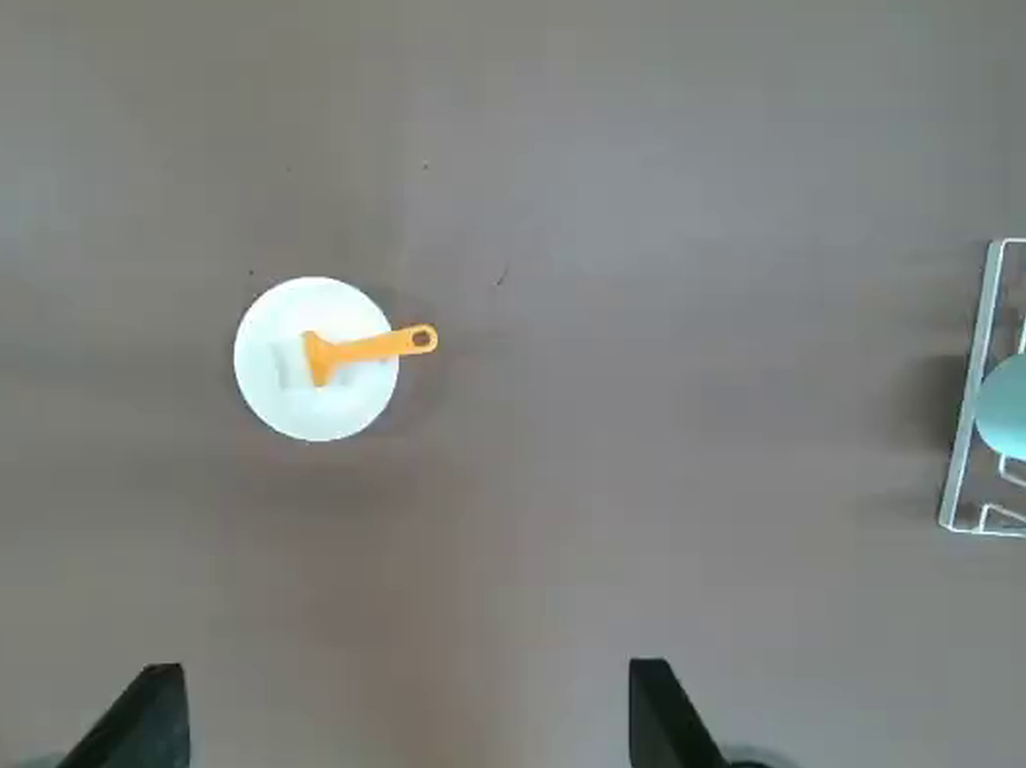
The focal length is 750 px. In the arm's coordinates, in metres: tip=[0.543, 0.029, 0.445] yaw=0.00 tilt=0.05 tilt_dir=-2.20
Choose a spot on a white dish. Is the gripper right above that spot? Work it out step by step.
White dish: pixel (299, 407)
Where the gripper would land: (464, 384)
Offset right in the image ≈ -0.125 m
Offset up in the image ≈ -0.013 m
Image right, in the arm's axes = (cos(yaw), sin(yaw)) = (cos(0.00), sin(0.00)) = (1.000, 0.000)
Image up, in the arm's axes = (-sin(yaw), cos(yaw)) = (0.000, 1.000)
Move = offset right × image right + offset up × image up = -0.125 × (1.000, 0.000) + (-0.013) × (0.000, 1.000) = (-0.125, -0.013) m
Target = tip + move = (0.543, 0.029) + (-0.125, -0.013) = (0.418, 0.016) m
Distance to move = √((-0.125)² + (-0.013)²) = 0.126 m
Lined up (within 0.02 m)? 0.126 ≥ 0.02, so no
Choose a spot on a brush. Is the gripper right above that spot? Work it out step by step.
Brush: pixel (370, 347)
Where the gripper would land: (464, 384)
Offset right in the image ≈ -0.067 m
Offset up in the image ≈ 0.034 m
Image right, in the arm's axes = (cos(yaw), sin(yaw)) = (cos(0.00), sin(0.00)) = (1.000, 0.000)
Image up, in the arm's axes = (-sin(yaw), cos(yaw)) = (0.000, 1.000)
Move = offset right × image right + offset up × image up = -0.067 × (1.000, 0.000) + 0.034 × (0.000, 1.000) = (-0.067, 0.034) m
Target = tip + move = (0.543, 0.029) + (-0.067, 0.034) = (0.476, 0.063) m
Distance to move = √((-0.067)² + 0.034²) = 0.075 m
Lined up (within 0.02 m)? 0.075 ≥ 0.02, so no
